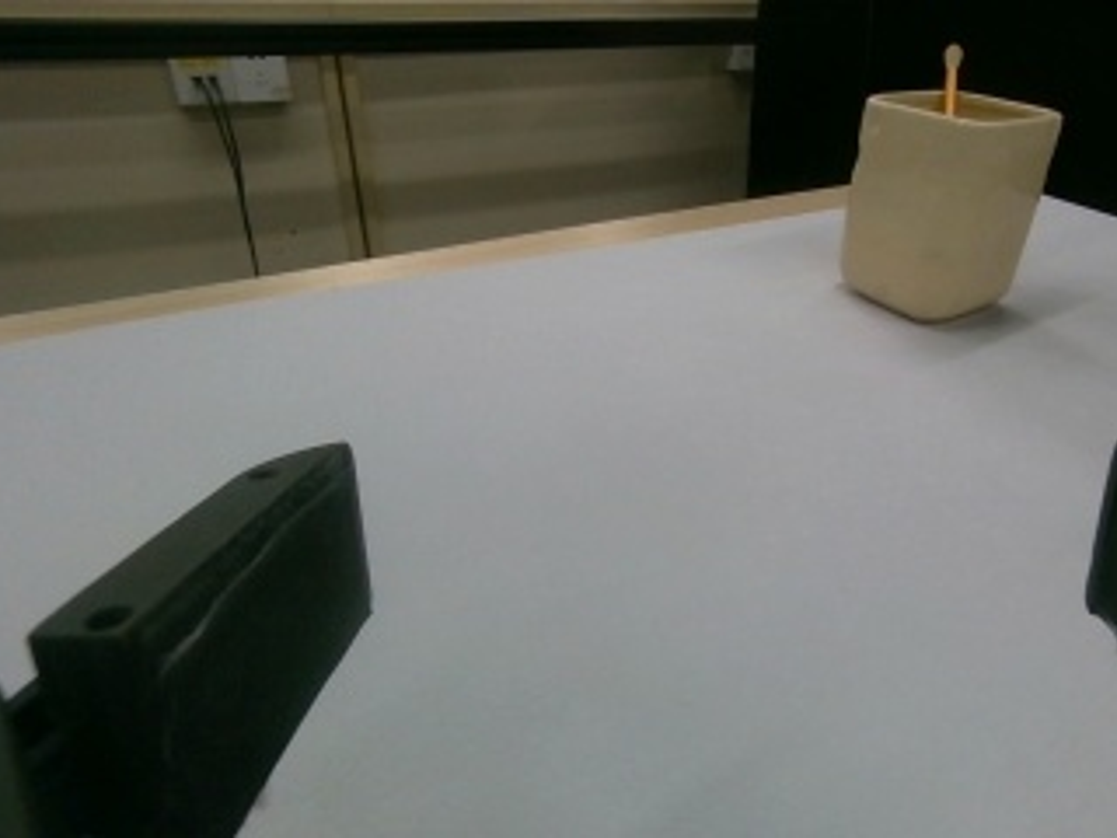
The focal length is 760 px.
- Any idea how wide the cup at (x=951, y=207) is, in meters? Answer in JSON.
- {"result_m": 0.095}
